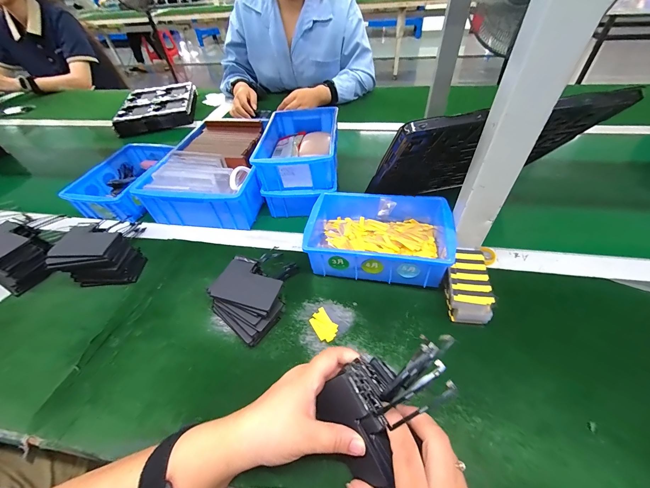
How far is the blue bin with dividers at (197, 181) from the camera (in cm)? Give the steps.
Edges: (131, 188), (260, 188)
Real span: about 26.0 cm
Span in the image = 260 - 131 = 129 px
Focal length: about 270 px
Depth = focal length * real span / span in the image = 270 * 26.0 / 129 = 54.4 cm
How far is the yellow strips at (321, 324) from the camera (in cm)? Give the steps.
Edges: (312, 313), (334, 338)
Real span: about 4.3 cm
Span in the image = sqrt((334 - 312)^2 + (338 - 313)^2) = 33 px
Depth = focal length * real span / span in the image = 270 * 4.3 / 33 = 35.2 cm
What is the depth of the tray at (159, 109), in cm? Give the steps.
Edges: (113, 117), (196, 100)
Real span: about 27.9 cm
Span in the image = sqrt((196 - 113)^2 + (117 - 100)^2) = 85 px
Depth = focal length * real span / span in the image = 270 * 27.9 / 85 = 88.6 cm
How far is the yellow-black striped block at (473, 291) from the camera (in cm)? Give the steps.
Edges: (469, 249), (469, 324)
Real span: about 9.7 cm
Span in the image = 324 - 249 = 75 px
Depth = focal length * real span / span in the image = 270 * 9.7 / 75 = 34.9 cm
